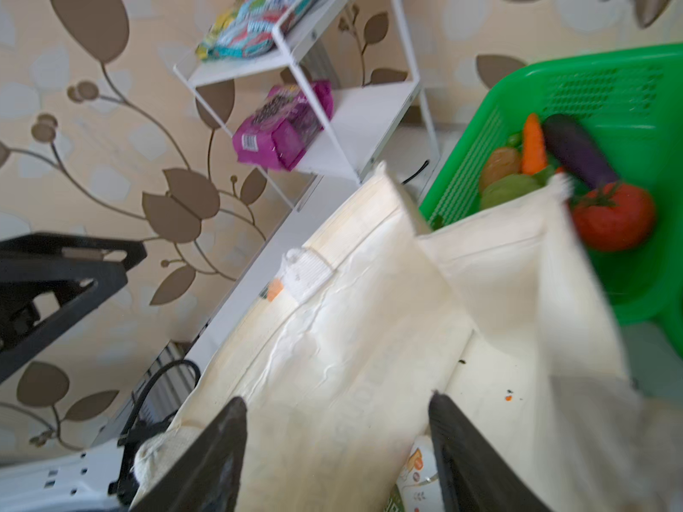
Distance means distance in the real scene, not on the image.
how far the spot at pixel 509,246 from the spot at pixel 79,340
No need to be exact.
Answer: 745 millimeters
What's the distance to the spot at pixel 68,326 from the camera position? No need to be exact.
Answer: 170 millimeters
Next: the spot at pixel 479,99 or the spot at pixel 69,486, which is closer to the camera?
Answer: the spot at pixel 69,486
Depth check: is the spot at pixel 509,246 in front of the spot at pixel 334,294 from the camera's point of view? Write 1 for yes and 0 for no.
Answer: 1
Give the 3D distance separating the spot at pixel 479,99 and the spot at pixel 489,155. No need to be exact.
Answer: 151 millimeters
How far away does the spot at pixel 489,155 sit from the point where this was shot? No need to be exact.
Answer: 487 millimeters
